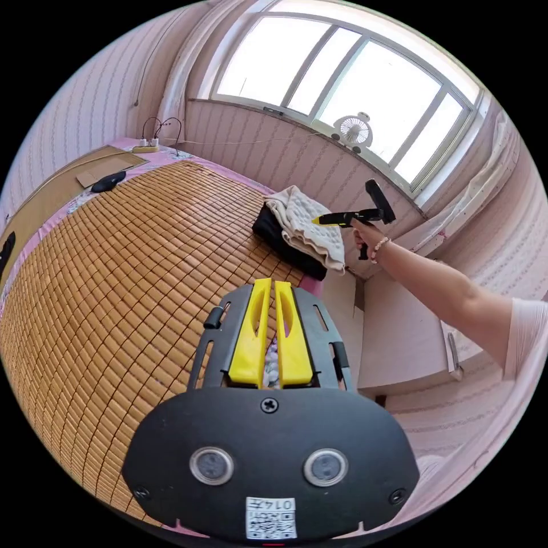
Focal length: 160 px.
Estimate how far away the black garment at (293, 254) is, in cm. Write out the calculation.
Real span ≈ 26.3 cm
Edge pixels: (258, 217), (317, 279)
Apparent span = √((317 − 258)² + (279 − 217)²) = 86 px
Distance = focal length × real span / apparent span = 160 × 26.3 / 86 = 48.9 cm
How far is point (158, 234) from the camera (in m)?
0.376
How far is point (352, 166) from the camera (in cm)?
95.2
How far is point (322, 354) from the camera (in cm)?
6.9
